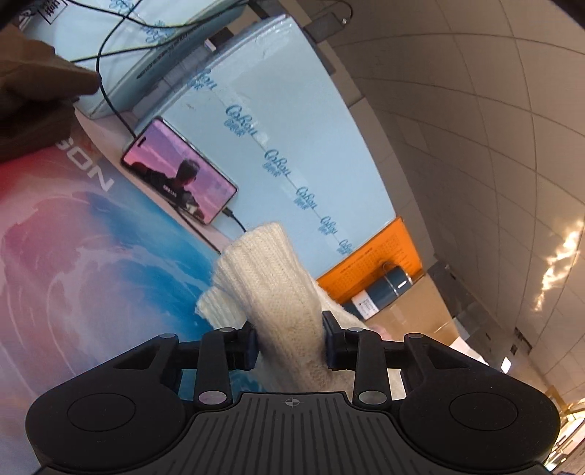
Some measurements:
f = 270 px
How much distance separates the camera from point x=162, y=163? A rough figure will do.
1 foot
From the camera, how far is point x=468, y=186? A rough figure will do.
9 feet
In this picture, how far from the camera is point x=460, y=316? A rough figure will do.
17 feet
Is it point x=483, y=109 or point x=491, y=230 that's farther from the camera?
Point x=491, y=230
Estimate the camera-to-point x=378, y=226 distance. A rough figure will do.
2 feet
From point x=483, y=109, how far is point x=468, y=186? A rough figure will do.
4 feet
